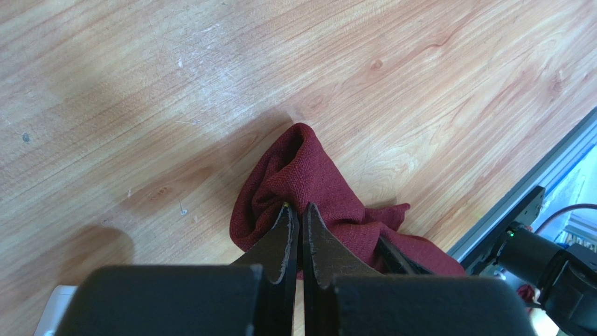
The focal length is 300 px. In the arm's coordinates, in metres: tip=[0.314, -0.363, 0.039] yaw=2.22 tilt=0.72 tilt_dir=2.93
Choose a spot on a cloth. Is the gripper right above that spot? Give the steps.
Cloth: pixel (295, 176)
Spot straight below the gripper: (274, 187)
Error right in the image ≈ -0.001 m
Error up in the image ≈ 0.017 m
Image right, in the arm's axes = (cos(yaw), sin(yaw)) = (cos(2.22), sin(2.22)) = (-0.605, 0.797)
Image up, in the arm's axes = (-sin(yaw), cos(yaw)) = (-0.797, -0.605)
Move = error right × image right + error up × image up = -0.001 × (-0.605, 0.797) + 0.017 × (-0.797, -0.605) = (-0.013, -0.011) m
Target = tip + move = (0.314, -0.363) + (-0.013, -0.011) = (0.301, -0.374) m
Distance to move = √((-0.013)² + (-0.011)²) = 0.017 m
Lined up (within 0.02 m)? 0.017 < 0.02, so yes
